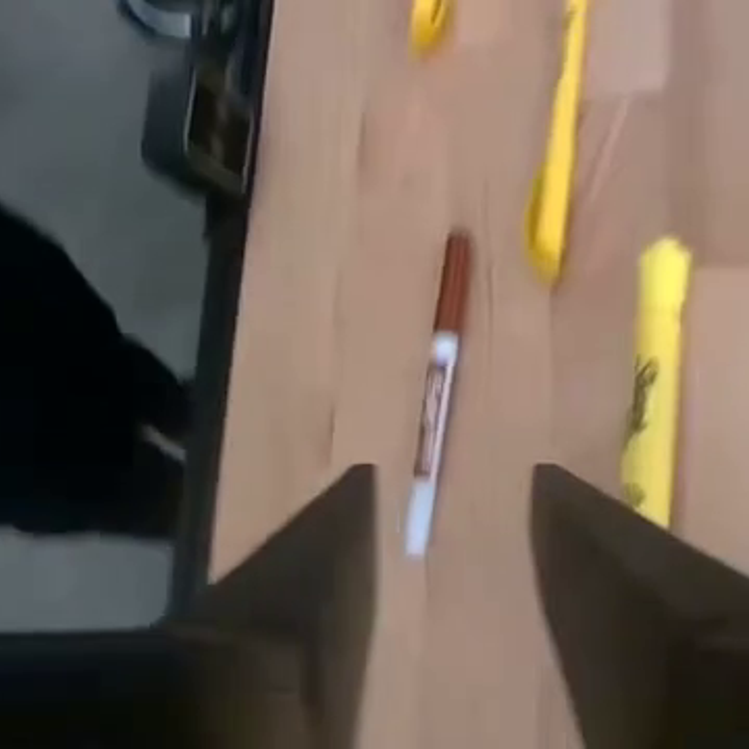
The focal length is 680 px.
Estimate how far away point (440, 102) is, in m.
0.310
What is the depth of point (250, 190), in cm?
33.5
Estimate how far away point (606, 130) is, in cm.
28.0
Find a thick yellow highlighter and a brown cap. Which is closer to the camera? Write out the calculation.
Thick yellow highlighter: at (648, 375), depth ≈ 24.1 cm
Brown cap: at (454, 288), depth ≈ 28.2 cm
Compare the depths: 24.1 < 28.2
Closer to the camera: thick yellow highlighter
